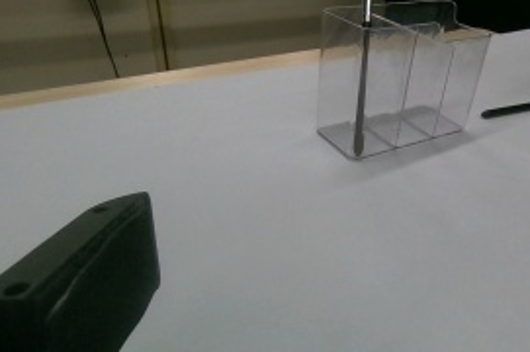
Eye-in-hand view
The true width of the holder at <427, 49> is 0.13 m.
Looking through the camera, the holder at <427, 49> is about 0.30 m away.
